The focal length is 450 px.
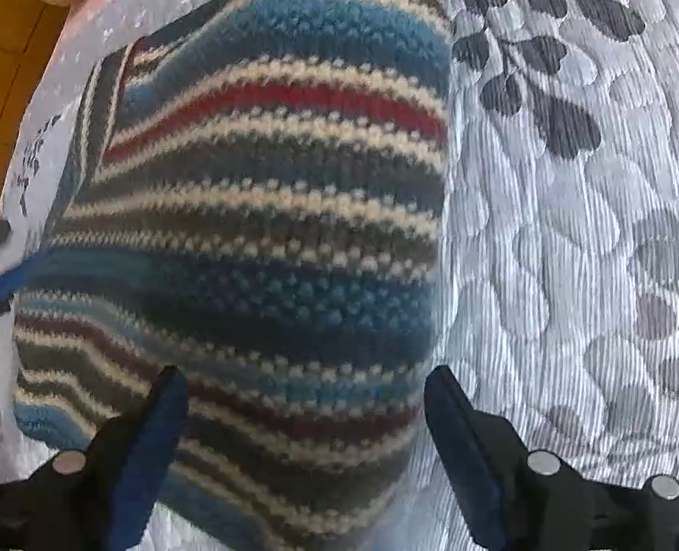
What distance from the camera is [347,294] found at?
12.1cm

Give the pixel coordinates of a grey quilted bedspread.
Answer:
[673,238]

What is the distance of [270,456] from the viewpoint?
12.8 centimetres

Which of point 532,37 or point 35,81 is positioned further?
point 35,81

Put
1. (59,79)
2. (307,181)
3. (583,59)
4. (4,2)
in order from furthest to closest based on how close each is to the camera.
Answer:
1. (4,2)
2. (59,79)
3. (583,59)
4. (307,181)

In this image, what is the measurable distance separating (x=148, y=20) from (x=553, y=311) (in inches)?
17.28

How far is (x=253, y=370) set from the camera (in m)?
0.127

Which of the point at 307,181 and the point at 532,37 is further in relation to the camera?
the point at 532,37

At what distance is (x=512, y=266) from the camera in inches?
6.32

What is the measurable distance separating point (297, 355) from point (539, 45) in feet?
0.521

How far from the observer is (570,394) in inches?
5.55

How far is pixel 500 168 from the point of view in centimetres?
16.6

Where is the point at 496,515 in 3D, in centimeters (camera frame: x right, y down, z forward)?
(3.0, 4.5, 7.2)

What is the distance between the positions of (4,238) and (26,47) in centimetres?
179.7

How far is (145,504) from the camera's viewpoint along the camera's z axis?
8.1 cm

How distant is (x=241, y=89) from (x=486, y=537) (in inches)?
5.46

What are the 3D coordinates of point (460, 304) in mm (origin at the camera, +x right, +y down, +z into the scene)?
(47, 11, 170)

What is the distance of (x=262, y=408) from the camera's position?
12.7 centimetres
